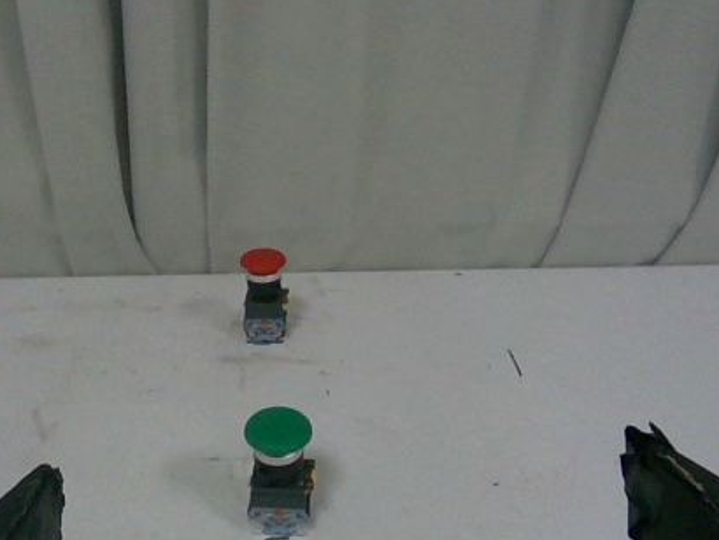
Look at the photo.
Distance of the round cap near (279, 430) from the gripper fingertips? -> 30.0cm
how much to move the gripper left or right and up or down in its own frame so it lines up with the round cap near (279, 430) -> right: 0.1cm, down: 18.7cm
